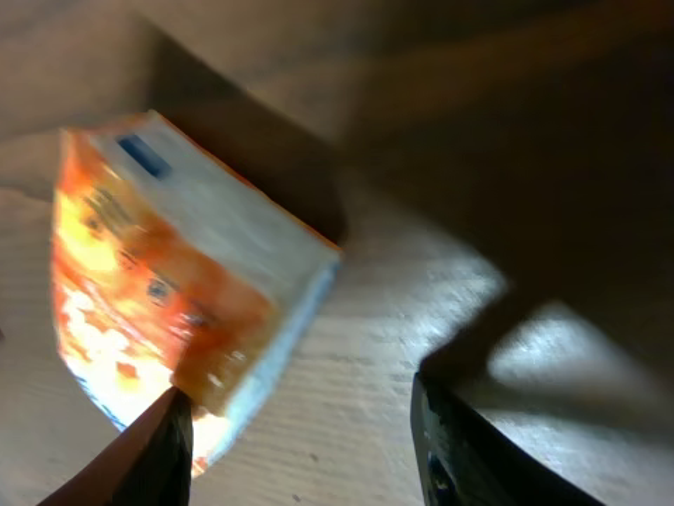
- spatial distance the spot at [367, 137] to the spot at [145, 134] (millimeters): 46
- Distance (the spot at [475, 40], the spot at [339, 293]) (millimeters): 53
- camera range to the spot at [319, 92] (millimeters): 79
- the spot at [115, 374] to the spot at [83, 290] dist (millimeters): 20
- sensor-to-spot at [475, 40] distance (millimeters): 66
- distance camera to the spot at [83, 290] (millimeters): 93
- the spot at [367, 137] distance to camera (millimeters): 80
